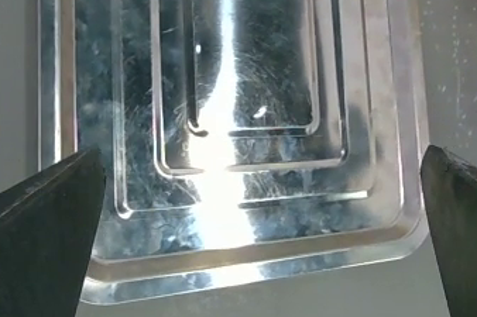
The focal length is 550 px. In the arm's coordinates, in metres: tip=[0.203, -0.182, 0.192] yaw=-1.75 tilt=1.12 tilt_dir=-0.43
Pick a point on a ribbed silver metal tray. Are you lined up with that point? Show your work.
Ribbed silver metal tray: at (229, 28)
Where the gripper would land if lowered straight down: (119, 179)
Gap right in the image ≈ 0.064 m
Gap up in the image ≈ 0.094 m
Image right, in the arm's axes = (cos(yaw), sin(yaw)) = (cos(-1.75), sin(-1.75)) = (-0.178, -0.984)
Image up, in the arm's axes = (-sin(yaw), cos(yaw)) = (0.984, -0.178)
Move = gap right · image right + gap up · image up = 0.064 · (-0.178, -0.984) + 0.094 · (0.984, -0.178) = (0.081, -0.080) m
Goal = tip + move = (0.203, -0.182) + (0.081, -0.080) = (0.284, -0.262) m
Length of the move = √(0.081² + (-0.080)²) = 0.114 m
Lined up (within 0.02 m)? 0.114 ≥ 0.02, so no
